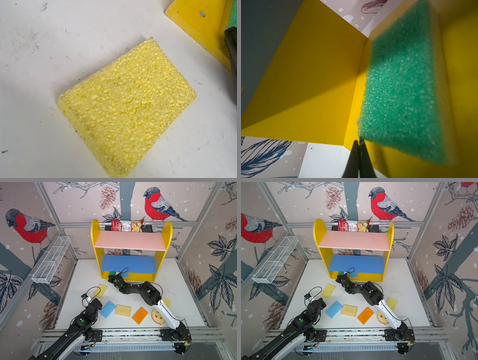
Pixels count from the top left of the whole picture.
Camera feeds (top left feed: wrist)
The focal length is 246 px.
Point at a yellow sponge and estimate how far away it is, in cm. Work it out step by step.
Location: (126, 108)
Edge pixels: (103, 68), (156, 140)
Span in pixels = sqrt((156 - 103)^2 + (140 - 68)^2) = 89 px
True span ≈ 7.4 cm
Distance from the camera = focal length * true span / span in pixels = 246 * 7.4 / 89 = 20.5 cm
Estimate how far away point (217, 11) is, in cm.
35.3
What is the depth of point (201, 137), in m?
0.25
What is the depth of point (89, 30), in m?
0.25
